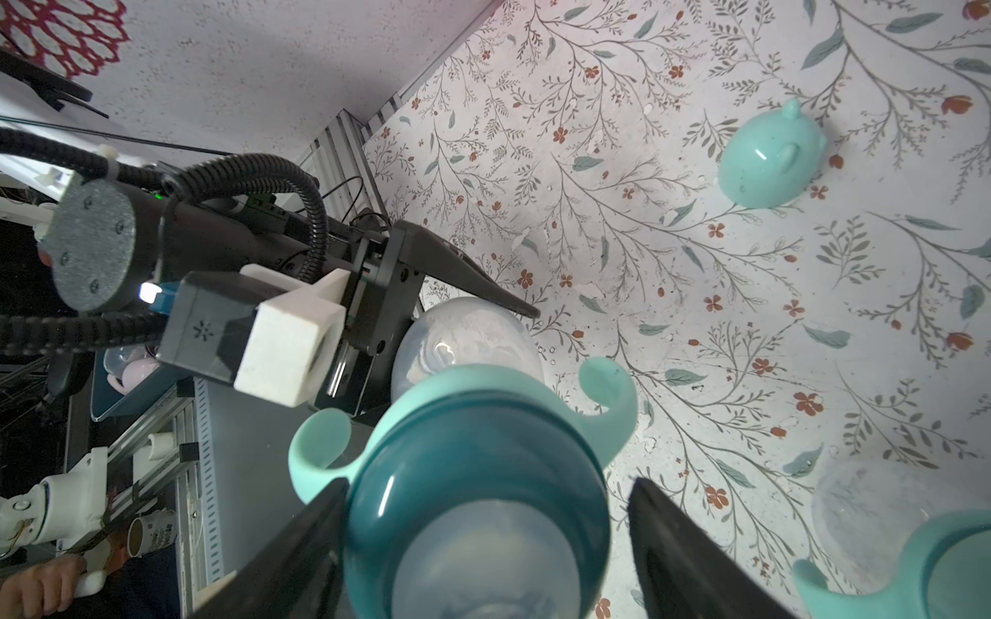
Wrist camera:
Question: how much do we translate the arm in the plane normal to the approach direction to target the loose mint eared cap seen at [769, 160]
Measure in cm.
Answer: 21.0 cm to the right; 6.1 cm up

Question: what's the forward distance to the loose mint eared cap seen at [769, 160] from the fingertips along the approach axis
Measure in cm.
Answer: 22.0 cm

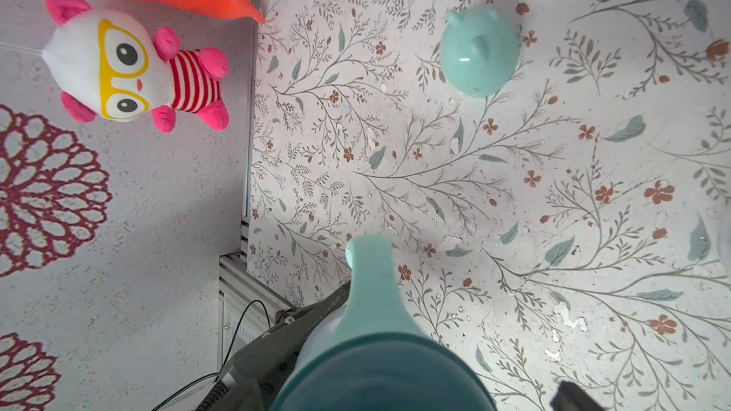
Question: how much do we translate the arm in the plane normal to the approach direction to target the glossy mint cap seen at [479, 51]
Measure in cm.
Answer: 5.6 cm to the right; 8.9 cm up

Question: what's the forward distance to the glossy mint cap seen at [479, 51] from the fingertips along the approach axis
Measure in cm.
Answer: 22.7 cm

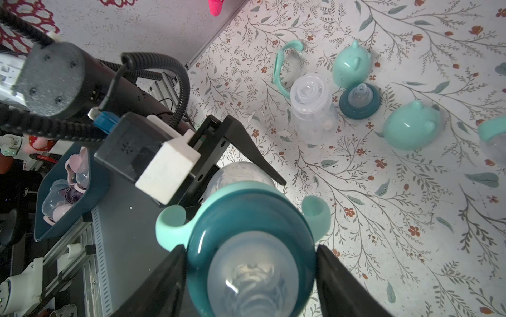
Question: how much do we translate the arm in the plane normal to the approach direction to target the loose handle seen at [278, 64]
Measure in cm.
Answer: 5.5 cm to the right; 8.0 cm up

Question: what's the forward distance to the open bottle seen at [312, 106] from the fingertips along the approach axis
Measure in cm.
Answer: 18.3 cm

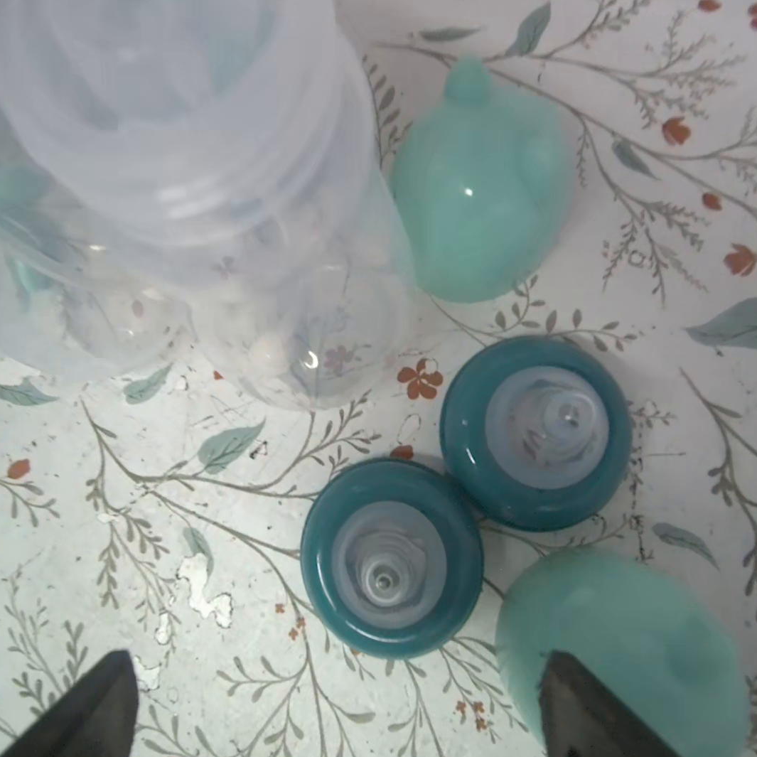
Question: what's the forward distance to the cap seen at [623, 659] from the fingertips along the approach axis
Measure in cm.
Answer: 3.0 cm

